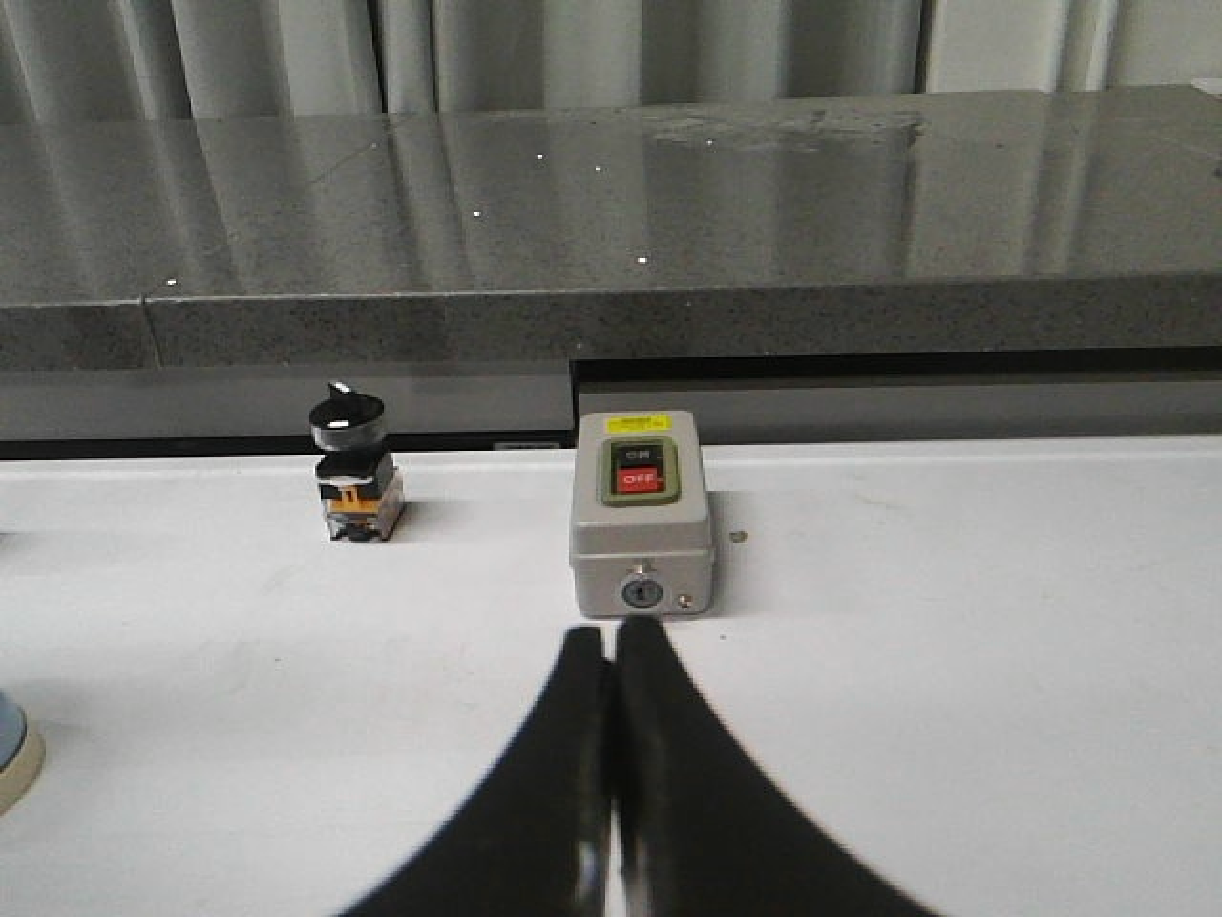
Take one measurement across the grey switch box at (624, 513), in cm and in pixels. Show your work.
Real span ~ 5.6 cm
Edge pixels: (572, 515), (709, 512)
Span in the image = sqrt((709 - 572)**2 + (515 - 512)**2) = 137 px
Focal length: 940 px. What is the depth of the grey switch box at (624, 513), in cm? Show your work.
Depth = focal length * real span / span in the image = 940 * 5.6 / 137 = 38.4 cm
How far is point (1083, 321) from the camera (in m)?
0.478
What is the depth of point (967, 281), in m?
0.473
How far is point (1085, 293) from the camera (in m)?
0.470
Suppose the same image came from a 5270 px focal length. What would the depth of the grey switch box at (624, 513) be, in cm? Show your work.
Depth = focal length * real span / span in the image = 5270 * 5.6 / 137 = 215.4 cm
